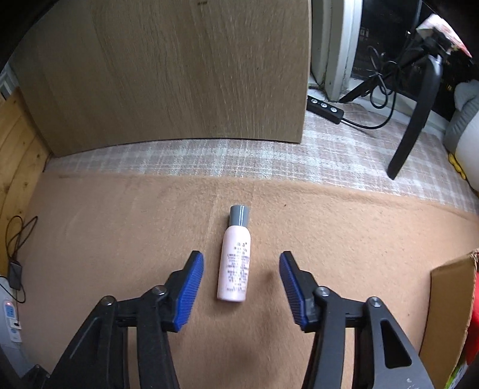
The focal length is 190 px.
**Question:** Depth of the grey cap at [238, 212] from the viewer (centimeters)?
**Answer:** The camera is 14.4 cm from the grey cap at [238, 212].

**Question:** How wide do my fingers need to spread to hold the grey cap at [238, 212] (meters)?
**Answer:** Looks like 0.014 m.

